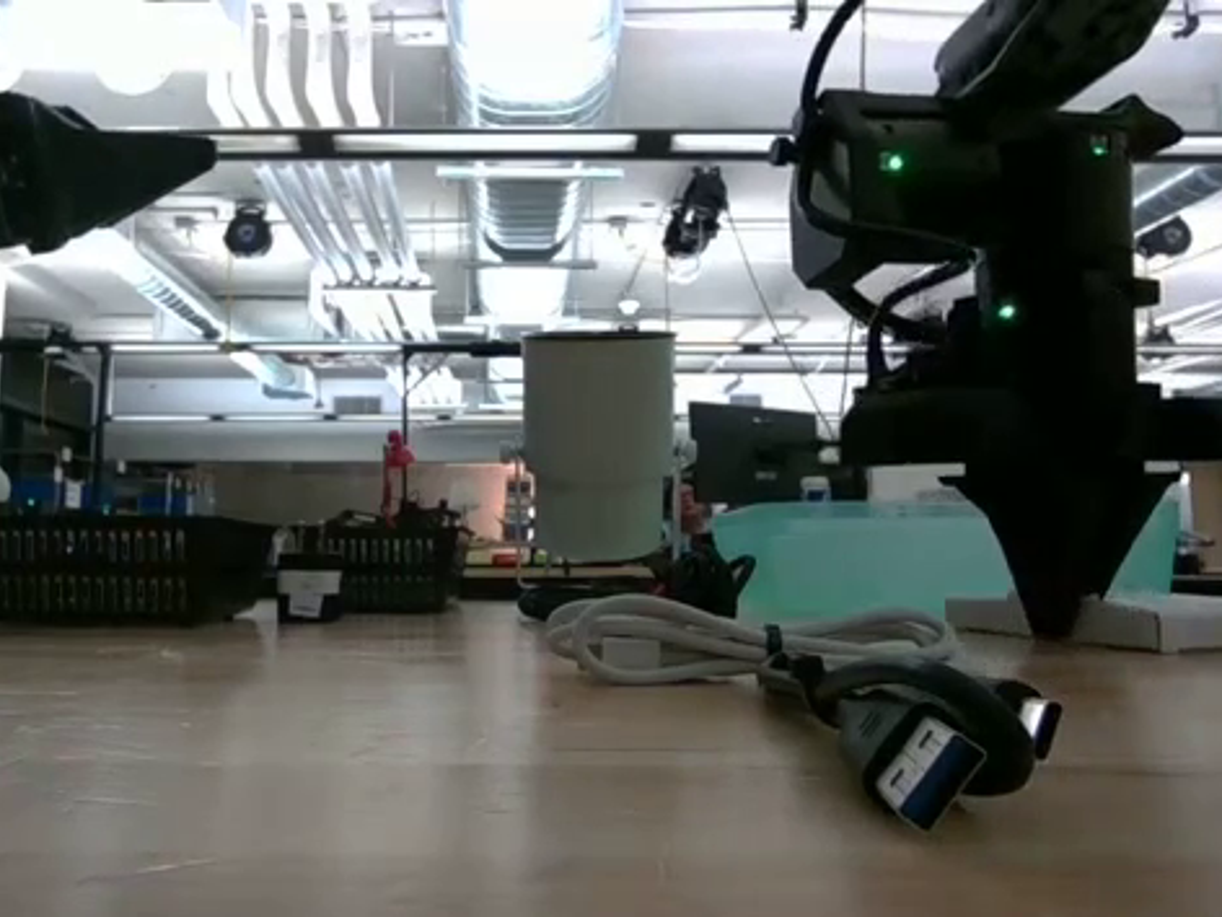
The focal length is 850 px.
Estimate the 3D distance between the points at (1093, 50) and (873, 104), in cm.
8.4
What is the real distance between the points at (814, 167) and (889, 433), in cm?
11.6
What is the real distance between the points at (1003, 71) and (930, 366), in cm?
12.0
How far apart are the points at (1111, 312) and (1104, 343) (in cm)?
1.2
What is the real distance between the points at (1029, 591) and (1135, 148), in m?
0.185
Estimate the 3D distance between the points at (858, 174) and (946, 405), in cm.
9.2
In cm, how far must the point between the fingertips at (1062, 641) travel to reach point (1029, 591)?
2.4
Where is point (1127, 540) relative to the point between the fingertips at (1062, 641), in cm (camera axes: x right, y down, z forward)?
1.6, -4.3, -1.5
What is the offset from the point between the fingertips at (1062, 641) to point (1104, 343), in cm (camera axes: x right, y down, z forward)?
-0.1, -11.8, -2.6
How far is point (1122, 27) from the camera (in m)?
0.322
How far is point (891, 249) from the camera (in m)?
0.331
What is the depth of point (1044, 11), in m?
0.318
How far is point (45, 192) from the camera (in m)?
0.350
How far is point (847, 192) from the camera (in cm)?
31.4
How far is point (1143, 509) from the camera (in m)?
0.330
